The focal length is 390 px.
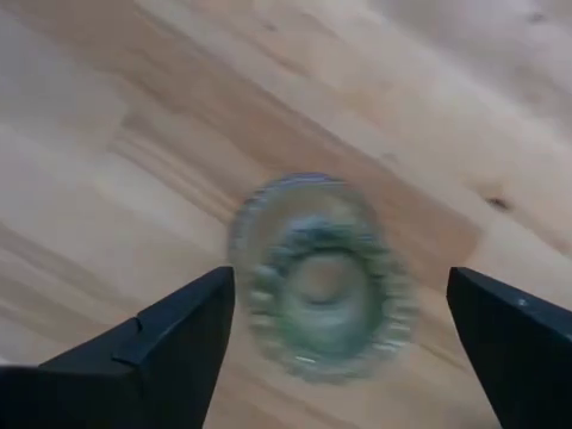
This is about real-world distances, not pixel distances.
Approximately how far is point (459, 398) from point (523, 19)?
187mm

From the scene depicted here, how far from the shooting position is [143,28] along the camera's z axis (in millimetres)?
171

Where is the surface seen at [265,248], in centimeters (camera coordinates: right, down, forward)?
(-0.9, 1.6, 17.9)

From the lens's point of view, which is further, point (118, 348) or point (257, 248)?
point (257, 248)

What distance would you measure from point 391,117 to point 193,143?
0.09 metres

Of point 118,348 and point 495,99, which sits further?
point 495,99

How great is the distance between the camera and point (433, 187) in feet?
0.59

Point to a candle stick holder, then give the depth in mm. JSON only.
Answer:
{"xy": [323, 277], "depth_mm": 181}

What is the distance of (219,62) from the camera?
173 millimetres

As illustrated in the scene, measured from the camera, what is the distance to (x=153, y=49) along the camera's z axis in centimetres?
17.2

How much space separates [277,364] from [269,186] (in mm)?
84

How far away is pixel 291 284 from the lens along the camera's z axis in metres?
0.18

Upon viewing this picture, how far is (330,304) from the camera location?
18.2 centimetres

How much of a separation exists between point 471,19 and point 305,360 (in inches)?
7.02

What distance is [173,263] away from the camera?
0.18 metres

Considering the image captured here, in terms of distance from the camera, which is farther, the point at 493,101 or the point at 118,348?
the point at 493,101

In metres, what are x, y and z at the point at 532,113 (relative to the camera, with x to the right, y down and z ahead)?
(0.118, -0.049, 0.177)

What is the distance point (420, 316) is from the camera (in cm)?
18.3
